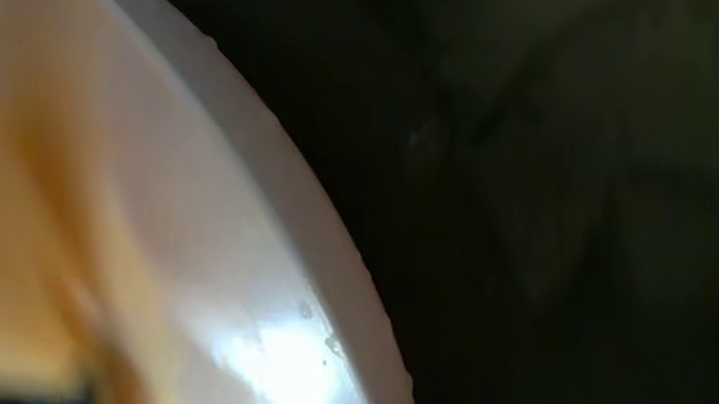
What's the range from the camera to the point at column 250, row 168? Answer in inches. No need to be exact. 4 in
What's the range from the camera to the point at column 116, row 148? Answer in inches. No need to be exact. 5 in
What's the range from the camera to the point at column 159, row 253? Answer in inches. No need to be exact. 5 in
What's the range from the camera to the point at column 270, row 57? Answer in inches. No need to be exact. 4 in
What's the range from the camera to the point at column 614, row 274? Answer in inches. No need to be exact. 3 in
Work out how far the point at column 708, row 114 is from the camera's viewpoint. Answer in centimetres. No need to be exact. 6 cm
